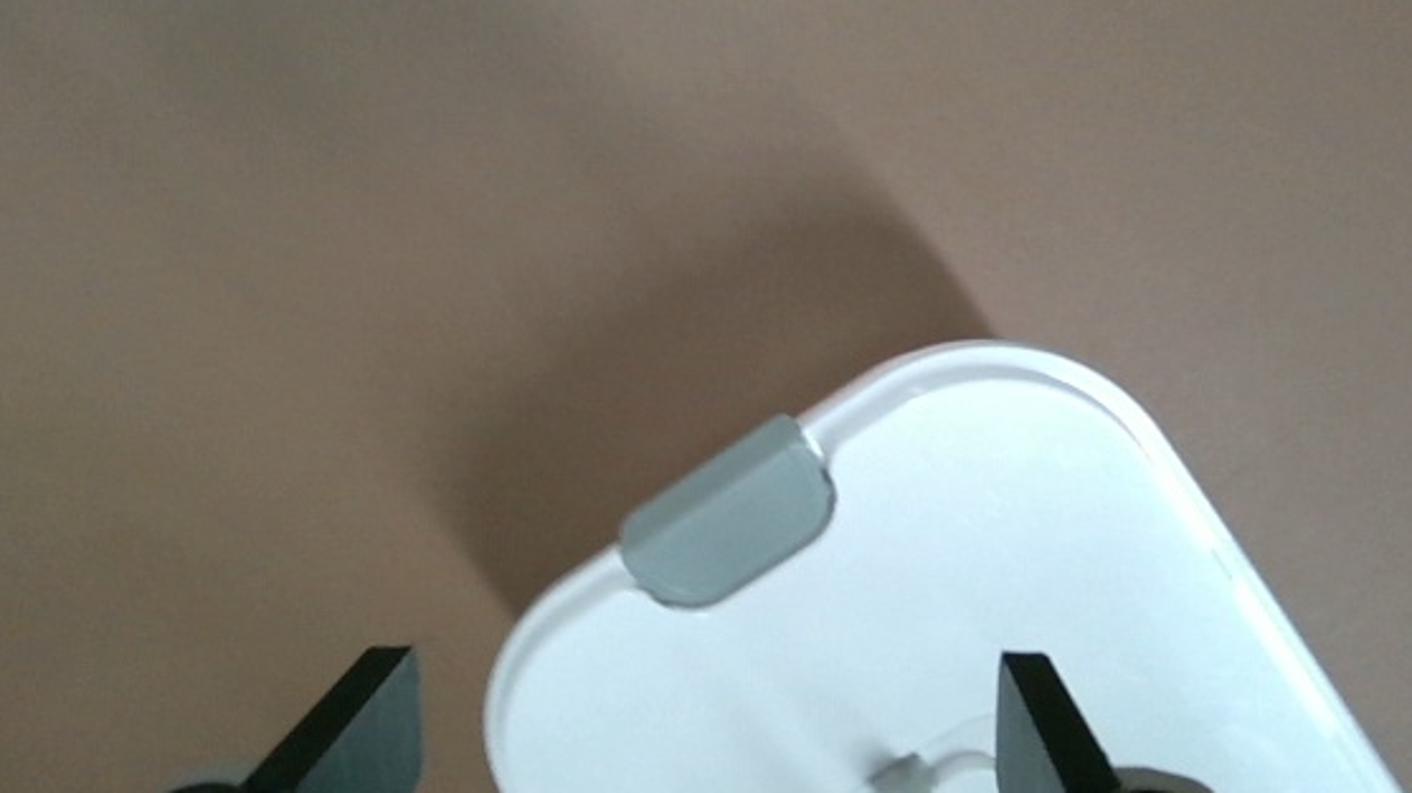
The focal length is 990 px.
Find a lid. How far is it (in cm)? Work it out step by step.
Location: (700, 761)
Edges: (488, 739), (1257, 575)
Apparent span = √((1257 - 488)² + (739 - 575)²) = 786 px
True span ≈ 25.0 cm
Distance = focal length · true span / apparent span = 990 · 25.0 / 786 = 31.5 cm
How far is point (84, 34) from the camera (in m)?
0.408
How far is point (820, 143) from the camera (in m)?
0.395
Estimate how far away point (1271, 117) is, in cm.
38.5
